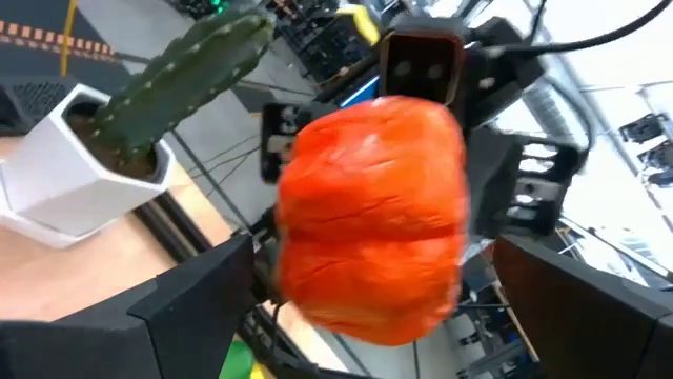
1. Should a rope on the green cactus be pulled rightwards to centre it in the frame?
Yes
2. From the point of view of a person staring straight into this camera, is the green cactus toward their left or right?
Right
